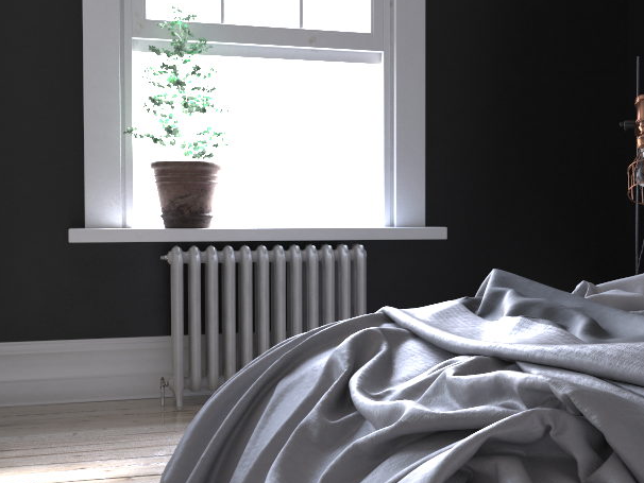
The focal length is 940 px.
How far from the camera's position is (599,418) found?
131 cm

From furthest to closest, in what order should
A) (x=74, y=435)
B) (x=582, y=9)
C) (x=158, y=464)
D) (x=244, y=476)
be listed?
(x=582, y=9) > (x=74, y=435) > (x=158, y=464) > (x=244, y=476)

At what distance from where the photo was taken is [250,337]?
4.89m

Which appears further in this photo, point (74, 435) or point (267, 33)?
point (267, 33)

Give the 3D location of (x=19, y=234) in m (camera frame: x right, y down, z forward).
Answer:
(-1.54, -0.04, 5.00)

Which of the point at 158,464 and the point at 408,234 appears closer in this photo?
the point at 158,464

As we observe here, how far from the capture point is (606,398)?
4.46 feet

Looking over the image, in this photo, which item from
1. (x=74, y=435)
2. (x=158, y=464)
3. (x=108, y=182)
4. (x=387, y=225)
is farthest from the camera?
(x=387, y=225)

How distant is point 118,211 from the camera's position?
497cm

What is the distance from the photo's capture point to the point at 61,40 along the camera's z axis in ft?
16.5

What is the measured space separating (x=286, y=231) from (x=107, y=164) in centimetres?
97

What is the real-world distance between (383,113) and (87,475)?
8.60ft

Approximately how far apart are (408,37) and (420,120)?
469 mm

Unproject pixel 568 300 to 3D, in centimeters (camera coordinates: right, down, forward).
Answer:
(66, 16, 249)

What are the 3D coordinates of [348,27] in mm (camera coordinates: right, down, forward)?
(148, -1199, 5273)

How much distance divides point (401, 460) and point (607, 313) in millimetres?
991

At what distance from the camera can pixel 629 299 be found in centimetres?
266

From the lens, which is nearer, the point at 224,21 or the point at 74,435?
the point at 74,435

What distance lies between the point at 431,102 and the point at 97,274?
2111 mm

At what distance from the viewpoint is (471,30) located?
18.1 feet

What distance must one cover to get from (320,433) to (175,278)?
298 centimetres

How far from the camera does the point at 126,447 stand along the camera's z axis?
13.3ft

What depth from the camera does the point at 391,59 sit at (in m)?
5.33
